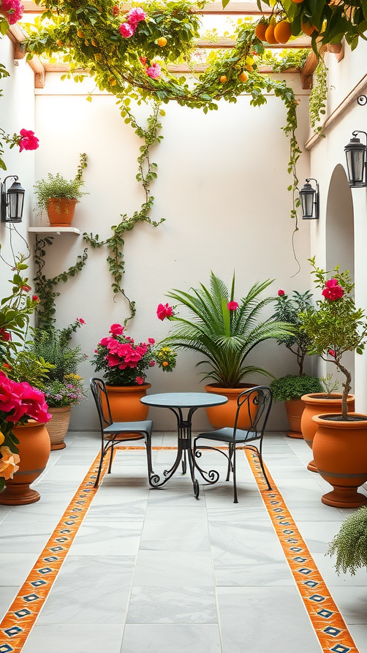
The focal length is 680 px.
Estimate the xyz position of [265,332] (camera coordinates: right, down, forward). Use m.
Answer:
(0.87, 0.06, 7.16)

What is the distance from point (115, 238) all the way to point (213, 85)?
2.01 metres

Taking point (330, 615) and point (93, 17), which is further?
point (93, 17)

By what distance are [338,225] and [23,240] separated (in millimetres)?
3188

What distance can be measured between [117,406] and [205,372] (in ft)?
3.93

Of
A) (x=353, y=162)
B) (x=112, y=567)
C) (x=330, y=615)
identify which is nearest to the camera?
(x=330, y=615)

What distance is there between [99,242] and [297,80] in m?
2.87

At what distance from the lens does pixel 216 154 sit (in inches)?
305

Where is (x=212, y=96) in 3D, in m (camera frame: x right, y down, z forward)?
(0.28, -2.22, 6.63)

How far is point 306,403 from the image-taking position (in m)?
5.73

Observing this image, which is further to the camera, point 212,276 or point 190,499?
point 212,276

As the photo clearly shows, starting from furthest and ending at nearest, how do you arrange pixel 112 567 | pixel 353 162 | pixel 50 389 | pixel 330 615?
pixel 50 389 → pixel 353 162 → pixel 112 567 → pixel 330 615

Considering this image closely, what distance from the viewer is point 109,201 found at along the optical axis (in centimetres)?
774

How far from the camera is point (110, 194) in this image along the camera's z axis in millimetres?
7742

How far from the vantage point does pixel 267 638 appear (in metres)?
2.76

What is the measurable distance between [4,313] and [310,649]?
208 cm

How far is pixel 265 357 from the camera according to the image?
770 centimetres

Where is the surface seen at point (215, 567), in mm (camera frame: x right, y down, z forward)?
(168, 1271, 3564)

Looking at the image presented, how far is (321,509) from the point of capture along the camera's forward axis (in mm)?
4601

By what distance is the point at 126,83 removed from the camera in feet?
24.4

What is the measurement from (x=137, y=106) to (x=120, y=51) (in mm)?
2031

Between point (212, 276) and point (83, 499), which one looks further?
point (212, 276)

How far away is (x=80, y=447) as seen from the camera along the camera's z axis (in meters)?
6.77
